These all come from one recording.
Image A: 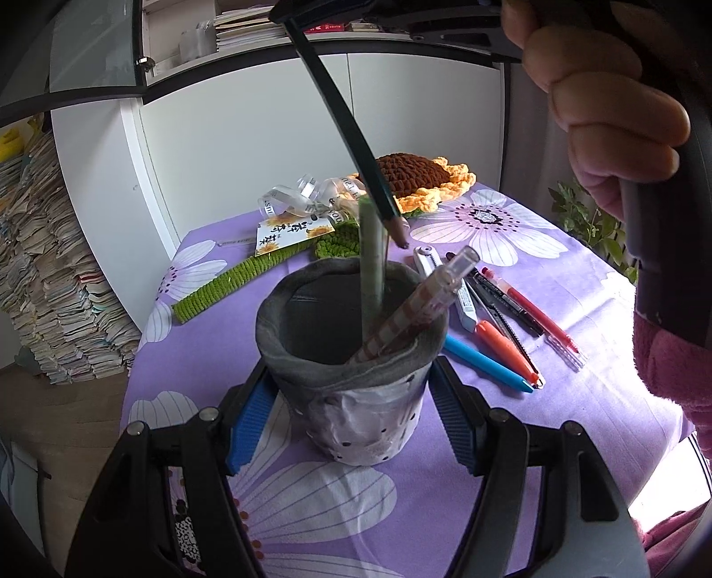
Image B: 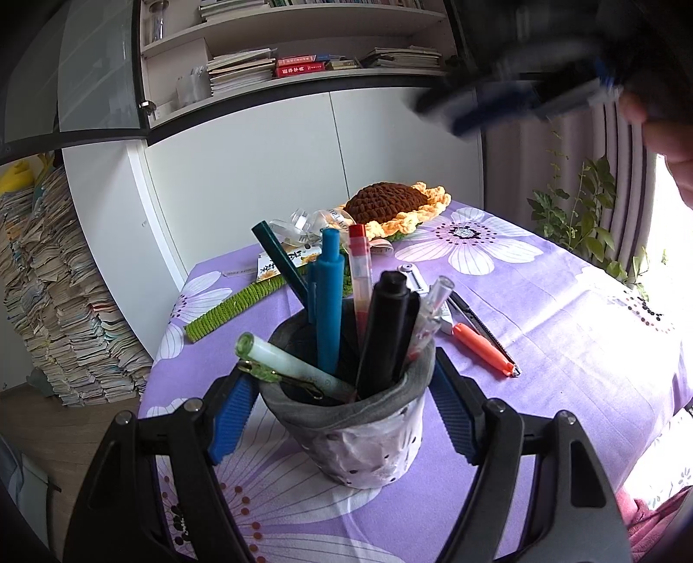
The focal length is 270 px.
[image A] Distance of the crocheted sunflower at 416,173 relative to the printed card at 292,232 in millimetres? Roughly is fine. Just about 168 millimeters.
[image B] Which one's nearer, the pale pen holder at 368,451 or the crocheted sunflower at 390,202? That would be the pale pen holder.
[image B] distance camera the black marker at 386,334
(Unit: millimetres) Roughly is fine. Maybe 72 millimeters.
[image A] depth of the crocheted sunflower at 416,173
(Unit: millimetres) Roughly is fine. 313 millimeters.
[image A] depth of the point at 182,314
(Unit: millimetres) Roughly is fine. Maybe 237 millimeters.
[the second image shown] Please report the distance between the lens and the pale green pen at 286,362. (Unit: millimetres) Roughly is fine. Close to 93 millimeters.
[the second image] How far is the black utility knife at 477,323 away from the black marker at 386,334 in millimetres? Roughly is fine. Looks like 188 millimeters.
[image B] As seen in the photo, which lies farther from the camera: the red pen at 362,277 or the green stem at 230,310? I think the green stem.
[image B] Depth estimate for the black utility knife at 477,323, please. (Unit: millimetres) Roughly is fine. Approximately 224 millimeters.
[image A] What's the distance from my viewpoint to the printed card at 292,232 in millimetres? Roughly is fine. I'd estimate 303 millimeters.
